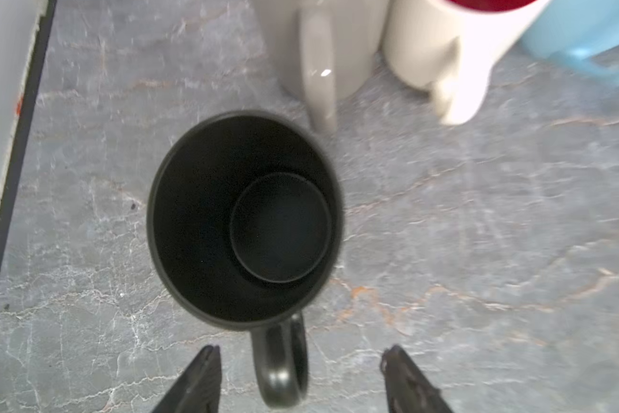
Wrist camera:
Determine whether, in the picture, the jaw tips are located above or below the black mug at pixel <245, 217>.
below
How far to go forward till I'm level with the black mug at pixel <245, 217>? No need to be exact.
125 mm
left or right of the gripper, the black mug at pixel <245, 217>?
left
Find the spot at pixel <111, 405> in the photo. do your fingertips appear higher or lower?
higher
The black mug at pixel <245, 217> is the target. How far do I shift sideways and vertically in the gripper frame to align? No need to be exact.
left by 38 mm / down by 34 mm
